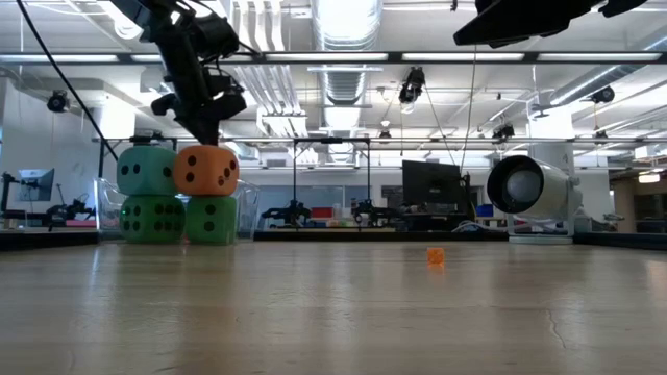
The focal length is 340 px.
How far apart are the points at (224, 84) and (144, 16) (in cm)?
15.9
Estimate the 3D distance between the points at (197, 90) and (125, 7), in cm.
15.3
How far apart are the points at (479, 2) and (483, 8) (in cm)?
0.8
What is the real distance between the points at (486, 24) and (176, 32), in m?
0.460
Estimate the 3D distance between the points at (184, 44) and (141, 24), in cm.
8.3
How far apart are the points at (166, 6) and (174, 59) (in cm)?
7.6
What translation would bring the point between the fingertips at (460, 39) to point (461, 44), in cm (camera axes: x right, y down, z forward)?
0.2, 0.4, 0.2
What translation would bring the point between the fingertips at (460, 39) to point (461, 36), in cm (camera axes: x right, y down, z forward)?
-0.1, 0.0, -0.5
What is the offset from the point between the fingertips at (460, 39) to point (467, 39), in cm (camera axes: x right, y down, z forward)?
0.5, 0.2, -0.5
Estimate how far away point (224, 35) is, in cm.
59.4
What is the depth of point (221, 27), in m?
0.590
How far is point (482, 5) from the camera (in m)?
0.389
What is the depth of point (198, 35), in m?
0.571
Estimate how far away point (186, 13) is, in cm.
54.2
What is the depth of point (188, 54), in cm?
55.4
